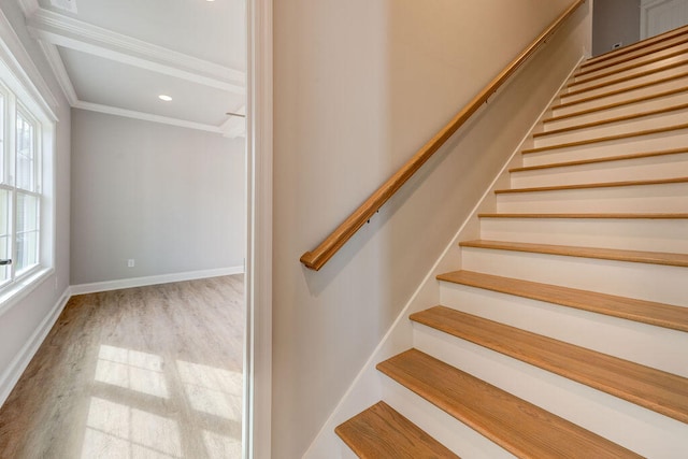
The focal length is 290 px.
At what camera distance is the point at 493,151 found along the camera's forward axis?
198 centimetres

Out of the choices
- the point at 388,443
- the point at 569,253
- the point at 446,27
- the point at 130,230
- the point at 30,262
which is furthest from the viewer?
the point at 130,230

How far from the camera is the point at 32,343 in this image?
237cm

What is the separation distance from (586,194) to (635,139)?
0.52m

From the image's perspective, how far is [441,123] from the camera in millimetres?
1583

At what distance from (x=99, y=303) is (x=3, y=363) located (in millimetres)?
1903

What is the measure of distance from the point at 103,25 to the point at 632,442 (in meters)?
3.91

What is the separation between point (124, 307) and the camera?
347 centimetres

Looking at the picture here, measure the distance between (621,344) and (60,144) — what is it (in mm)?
5046

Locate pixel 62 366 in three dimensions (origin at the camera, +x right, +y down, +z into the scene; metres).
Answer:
(-2.12, 1.03, 2.16)

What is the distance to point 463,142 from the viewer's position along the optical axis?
1.75 m

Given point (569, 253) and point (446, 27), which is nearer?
point (569, 253)

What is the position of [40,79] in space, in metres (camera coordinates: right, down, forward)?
(-2.60, -1.29, 2.46)

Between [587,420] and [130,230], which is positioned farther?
[130,230]

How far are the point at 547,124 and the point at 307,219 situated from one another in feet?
7.79

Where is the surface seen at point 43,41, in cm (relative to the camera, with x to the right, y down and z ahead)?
(-250, -157, 239)

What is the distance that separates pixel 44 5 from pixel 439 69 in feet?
9.43

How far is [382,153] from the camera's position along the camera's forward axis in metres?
1.32

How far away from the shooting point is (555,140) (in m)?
2.21

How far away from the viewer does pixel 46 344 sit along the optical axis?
2.51 meters

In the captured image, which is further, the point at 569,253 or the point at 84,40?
the point at 84,40

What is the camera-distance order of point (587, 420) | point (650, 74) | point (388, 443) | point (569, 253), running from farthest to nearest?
point (650, 74) > point (569, 253) > point (388, 443) > point (587, 420)

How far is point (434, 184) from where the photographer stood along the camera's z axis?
1.57m
